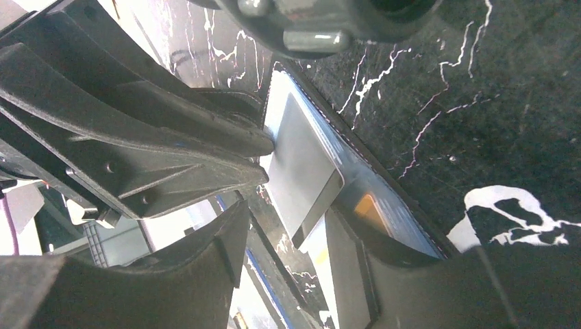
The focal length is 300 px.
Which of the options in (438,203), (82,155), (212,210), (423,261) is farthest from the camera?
(212,210)

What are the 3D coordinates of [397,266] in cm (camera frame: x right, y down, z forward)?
(2.3, 2.1, 6.3)

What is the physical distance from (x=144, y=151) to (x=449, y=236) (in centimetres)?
14.1

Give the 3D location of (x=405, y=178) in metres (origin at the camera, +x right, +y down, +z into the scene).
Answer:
(0.042, 0.004, 0.110)

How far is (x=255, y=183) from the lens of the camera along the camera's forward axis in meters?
0.167

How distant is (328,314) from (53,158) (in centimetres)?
20.1

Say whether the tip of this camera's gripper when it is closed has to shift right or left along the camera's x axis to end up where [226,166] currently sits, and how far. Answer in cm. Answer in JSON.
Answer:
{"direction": "left", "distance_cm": 3.2}

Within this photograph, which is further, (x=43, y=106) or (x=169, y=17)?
(x=169, y=17)

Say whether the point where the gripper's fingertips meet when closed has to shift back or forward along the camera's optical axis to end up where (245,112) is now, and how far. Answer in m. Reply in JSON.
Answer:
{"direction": "forward", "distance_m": 0.051}

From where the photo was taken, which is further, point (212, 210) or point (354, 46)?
point (212, 210)

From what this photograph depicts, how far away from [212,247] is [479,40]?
89 mm

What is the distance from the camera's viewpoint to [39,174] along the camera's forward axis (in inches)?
5.76

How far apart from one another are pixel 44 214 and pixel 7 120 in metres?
3.038

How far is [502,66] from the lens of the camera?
71 mm

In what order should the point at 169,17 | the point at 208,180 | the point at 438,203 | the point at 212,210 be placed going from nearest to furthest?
the point at 438,203
the point at 208,180
the point at 169,17
the point at 212,210

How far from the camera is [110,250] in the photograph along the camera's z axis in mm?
2080

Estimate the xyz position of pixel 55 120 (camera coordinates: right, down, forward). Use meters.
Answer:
(-0.094, -0.019, 0.118)

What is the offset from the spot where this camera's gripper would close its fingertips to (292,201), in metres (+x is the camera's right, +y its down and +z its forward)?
(0.003, 0.001, 0.029)

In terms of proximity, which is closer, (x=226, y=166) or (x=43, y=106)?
(x=43, y=106)

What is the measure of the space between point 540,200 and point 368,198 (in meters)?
0.055

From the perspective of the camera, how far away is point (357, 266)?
0.251 feet

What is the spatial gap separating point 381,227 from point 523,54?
71 mm

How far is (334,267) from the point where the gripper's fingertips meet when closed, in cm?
4.4

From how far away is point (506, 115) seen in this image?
0.074 m

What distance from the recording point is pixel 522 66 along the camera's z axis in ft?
0.223

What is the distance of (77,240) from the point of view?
7.811 feet

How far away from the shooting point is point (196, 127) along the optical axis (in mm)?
171
